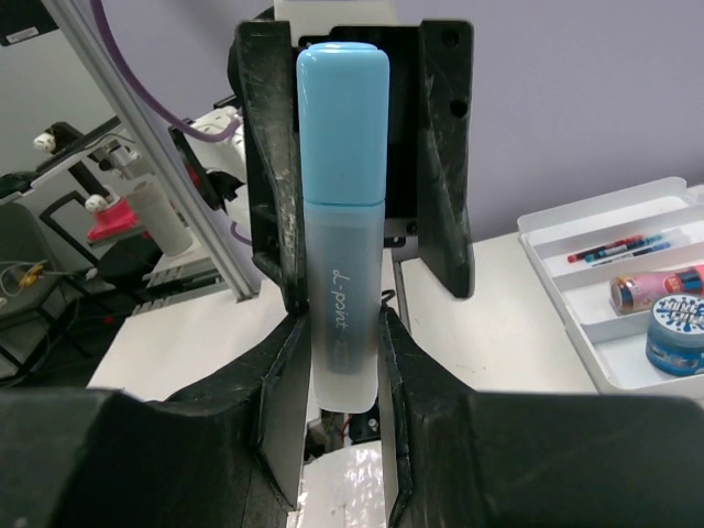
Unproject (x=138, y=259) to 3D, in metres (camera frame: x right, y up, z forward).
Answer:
(-0.821, 0.007, 1.577)

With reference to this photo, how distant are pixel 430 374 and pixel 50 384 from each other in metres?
2.763

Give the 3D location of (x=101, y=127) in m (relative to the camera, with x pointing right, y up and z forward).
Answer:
(-0.500, 0.258, 0.822)

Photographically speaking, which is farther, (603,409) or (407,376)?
(407,376)

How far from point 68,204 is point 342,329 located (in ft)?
6.510

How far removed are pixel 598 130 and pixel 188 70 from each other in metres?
0.660

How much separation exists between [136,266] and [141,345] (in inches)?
32.47

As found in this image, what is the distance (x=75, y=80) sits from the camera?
1.803 metres

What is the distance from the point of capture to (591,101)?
68.2cm

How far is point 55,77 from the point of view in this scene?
1794 mm

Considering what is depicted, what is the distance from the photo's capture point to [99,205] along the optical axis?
1.273 meters

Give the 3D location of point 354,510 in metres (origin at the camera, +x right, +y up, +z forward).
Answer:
(-0.007, -0.274, 0.470)

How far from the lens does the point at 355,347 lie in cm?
14.0

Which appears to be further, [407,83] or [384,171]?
[407,83]

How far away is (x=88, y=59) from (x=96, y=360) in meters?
2.104

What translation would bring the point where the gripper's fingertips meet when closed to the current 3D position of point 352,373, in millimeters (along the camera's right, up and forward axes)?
(3, -19, -4)

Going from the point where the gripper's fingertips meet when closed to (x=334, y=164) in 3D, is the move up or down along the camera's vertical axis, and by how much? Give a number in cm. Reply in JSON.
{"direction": "up", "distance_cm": 4.4}

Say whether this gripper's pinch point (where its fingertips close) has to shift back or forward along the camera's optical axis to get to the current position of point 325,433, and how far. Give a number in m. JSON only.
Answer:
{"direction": "forward", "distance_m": 0.415}

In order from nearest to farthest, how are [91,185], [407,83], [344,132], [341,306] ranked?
[344,132]
[341,306]
[407,83]
[91,185]

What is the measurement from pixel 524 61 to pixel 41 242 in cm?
256.2

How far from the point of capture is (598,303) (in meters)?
0.586

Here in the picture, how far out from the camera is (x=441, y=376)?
85 millimetres

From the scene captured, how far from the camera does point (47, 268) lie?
7.606ft

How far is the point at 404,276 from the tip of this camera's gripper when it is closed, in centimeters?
62.1

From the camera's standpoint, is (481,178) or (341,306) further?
(481,178)

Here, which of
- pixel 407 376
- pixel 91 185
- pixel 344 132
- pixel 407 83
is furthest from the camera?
pixel 91 185

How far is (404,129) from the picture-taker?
0.621ft
